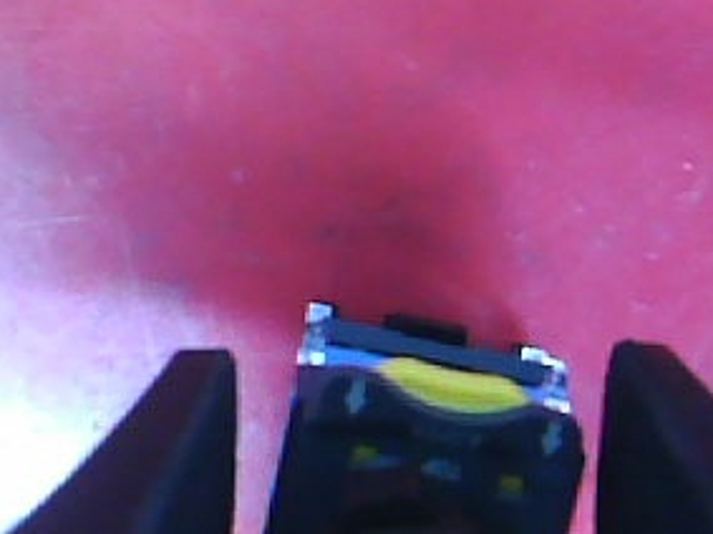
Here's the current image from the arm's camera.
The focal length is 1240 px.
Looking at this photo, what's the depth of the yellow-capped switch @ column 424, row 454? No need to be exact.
12 cm
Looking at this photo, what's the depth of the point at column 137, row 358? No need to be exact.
16 cm
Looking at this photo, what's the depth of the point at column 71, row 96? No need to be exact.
15 cm
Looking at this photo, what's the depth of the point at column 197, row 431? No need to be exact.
11 cm
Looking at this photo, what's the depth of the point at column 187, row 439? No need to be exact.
10 cm
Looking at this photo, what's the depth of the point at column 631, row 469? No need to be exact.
11 cm
